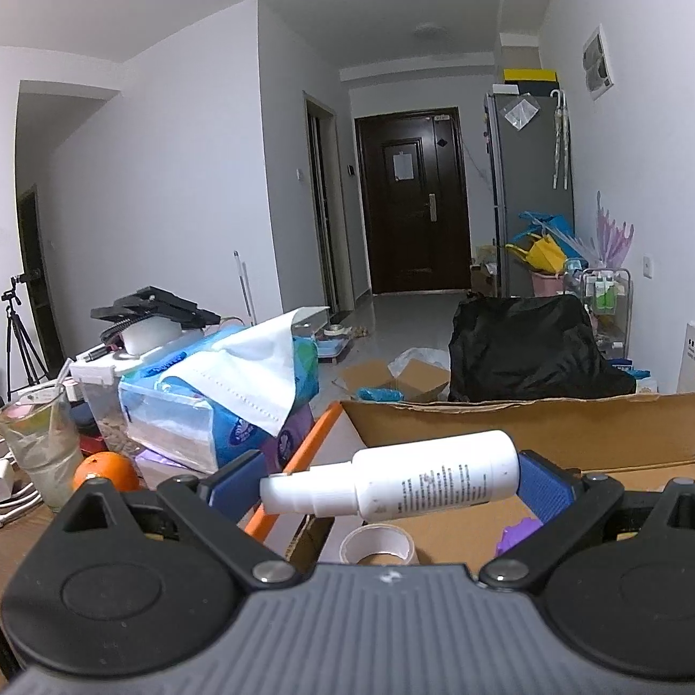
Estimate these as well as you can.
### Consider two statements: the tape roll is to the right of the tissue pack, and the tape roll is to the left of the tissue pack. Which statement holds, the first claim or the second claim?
the first claim

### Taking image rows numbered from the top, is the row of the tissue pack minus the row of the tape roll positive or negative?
negative

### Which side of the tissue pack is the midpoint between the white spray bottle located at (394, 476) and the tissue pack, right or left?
right

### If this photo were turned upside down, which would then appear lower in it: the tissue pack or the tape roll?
the tissue pack

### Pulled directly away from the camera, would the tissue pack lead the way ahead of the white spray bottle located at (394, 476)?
yes

